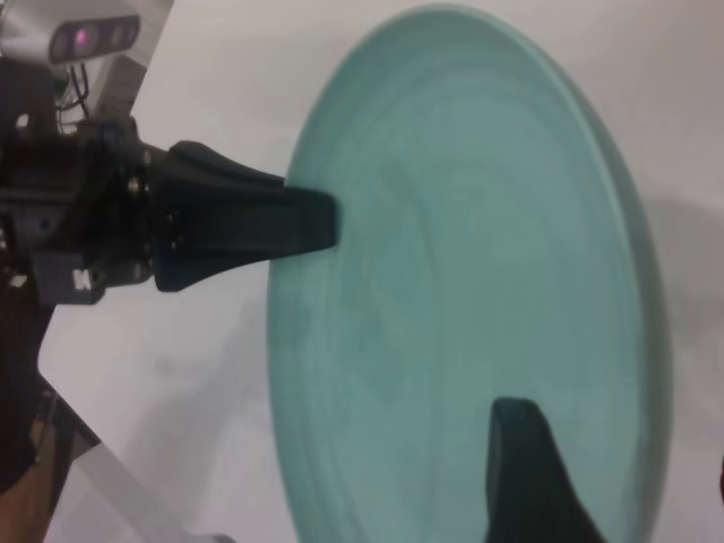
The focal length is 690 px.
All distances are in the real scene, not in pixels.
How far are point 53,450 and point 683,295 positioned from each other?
2094mm

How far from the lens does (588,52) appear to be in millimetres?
400

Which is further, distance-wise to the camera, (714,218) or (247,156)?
(247,156)

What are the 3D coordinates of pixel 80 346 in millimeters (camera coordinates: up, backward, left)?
(-74, -739, 293)

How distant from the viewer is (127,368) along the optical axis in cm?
66.1

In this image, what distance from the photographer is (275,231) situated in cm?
33.0

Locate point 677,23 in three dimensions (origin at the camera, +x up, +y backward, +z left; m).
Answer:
(0.135, -0.367, -0.170)

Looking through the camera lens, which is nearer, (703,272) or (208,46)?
(703,272)

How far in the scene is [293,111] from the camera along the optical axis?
23.12 inches

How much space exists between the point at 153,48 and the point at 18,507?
1.719m

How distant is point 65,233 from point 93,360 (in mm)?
468

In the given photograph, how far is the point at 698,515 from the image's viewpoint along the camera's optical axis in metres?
0.300

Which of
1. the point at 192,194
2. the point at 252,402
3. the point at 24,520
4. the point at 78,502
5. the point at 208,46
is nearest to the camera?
the point at 192,194

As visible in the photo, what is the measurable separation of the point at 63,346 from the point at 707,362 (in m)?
0.663

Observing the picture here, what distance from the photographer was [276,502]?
0.478 meters

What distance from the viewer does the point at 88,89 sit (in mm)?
1264

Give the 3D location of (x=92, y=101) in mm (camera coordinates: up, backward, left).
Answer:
(323, -1274, 484)

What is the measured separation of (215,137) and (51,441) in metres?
1.705

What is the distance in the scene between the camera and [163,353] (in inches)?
24.62

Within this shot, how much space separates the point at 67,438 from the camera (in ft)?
6.827

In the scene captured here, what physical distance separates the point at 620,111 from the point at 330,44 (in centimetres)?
27.9

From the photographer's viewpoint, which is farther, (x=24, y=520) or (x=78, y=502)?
(x=24, y=520)

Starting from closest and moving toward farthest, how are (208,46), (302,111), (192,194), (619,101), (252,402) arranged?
(192,194) → (619,101) → (252,402) → (302,111) → (208,46)
